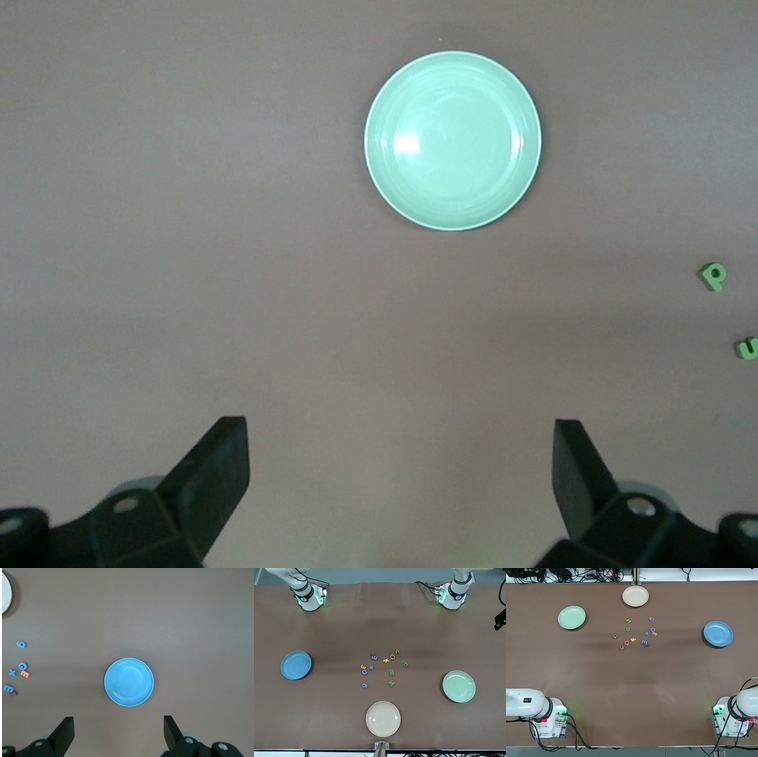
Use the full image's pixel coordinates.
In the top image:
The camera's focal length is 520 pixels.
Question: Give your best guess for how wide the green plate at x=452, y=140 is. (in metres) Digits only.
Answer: 0.200

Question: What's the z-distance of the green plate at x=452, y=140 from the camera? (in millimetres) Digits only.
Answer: 606

